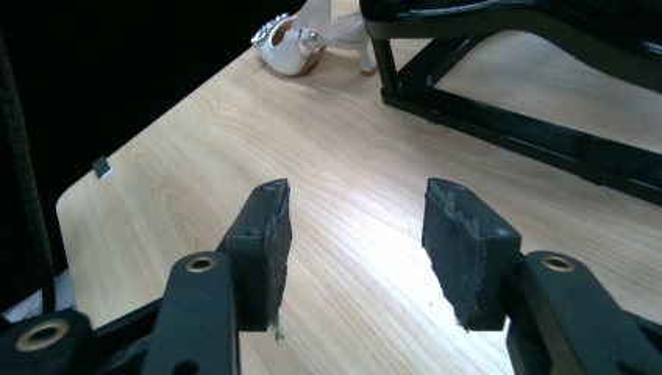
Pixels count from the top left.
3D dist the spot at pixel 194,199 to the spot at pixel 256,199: 0.300m
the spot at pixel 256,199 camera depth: 0.088m
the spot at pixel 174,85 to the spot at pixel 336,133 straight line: 0.968m
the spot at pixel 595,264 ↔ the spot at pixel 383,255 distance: 0.128m
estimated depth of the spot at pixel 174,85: 1.112m
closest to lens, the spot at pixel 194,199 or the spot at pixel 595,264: the spot at pixel 595,264
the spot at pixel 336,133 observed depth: 0.346m
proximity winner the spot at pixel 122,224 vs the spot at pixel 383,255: the spot at pixel 383,255
